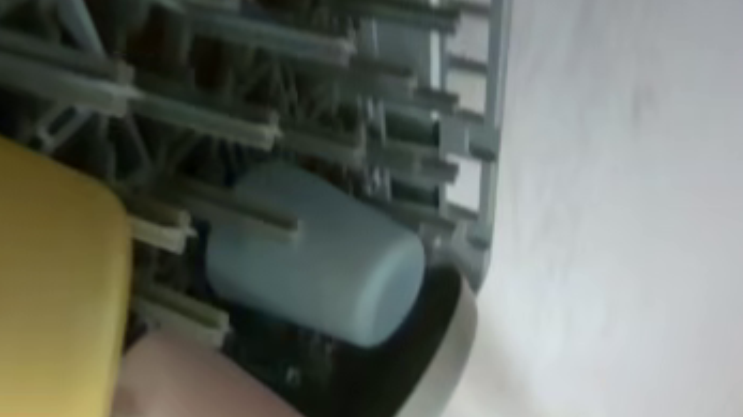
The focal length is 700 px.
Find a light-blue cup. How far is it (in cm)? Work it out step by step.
Position in the image: (313, 257)
Edges: (218, 214), (414, 301)
Apparent size = √((414 − 218)² + (301 − 214)²) = 214 px
Real size ≈ 10.0 cm
Depth = focal length × real size / apparent size = 700 × 10.0 / 214 = 32.7 cm
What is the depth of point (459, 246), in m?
0.57
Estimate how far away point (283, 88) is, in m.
0.38
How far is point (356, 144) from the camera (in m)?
0.30
